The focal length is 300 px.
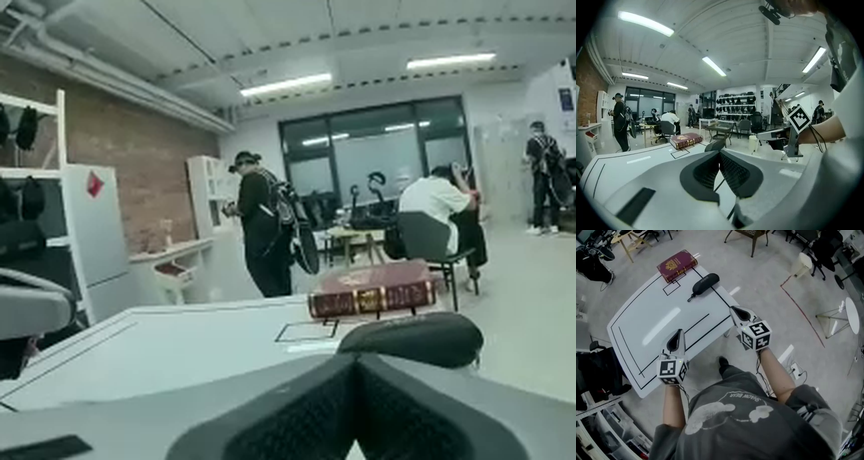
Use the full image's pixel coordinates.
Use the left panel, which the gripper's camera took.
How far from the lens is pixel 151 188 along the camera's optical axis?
375.5cm

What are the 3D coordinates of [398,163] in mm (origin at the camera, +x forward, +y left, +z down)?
(4070, -1563, -971)

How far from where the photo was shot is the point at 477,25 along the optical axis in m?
2.681

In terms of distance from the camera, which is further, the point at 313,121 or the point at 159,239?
the point at 313,121

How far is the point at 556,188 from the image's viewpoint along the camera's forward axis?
3015 mm

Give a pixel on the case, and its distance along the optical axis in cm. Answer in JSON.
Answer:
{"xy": [410, 340], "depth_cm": 29.5}

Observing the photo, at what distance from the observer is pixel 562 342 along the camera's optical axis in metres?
1.186

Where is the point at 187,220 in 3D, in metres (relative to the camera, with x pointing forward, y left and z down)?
(4.428, 1.443, -0.119)

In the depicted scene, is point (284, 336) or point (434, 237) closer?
point (284, 336)

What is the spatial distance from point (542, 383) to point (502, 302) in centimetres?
96.7

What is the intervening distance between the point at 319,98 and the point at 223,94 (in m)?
1.425

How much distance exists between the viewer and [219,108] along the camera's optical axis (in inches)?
183.42

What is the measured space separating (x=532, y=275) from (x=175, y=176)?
444.4 centimetres

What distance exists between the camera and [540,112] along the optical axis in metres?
3.515

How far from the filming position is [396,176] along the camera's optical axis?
4.103 metres

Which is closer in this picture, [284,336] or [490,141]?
[284,336]

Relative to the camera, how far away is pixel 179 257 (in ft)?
10.770

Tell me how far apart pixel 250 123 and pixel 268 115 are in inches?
12.14
